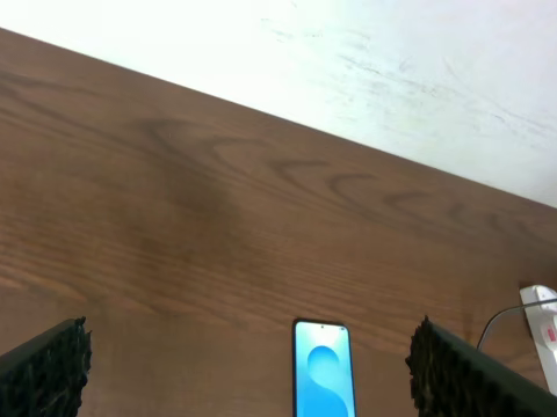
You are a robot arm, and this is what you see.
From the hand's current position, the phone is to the right.
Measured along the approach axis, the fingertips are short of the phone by 26.7 centimeters.
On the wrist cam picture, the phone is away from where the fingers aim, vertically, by 27.5 centimeters down.
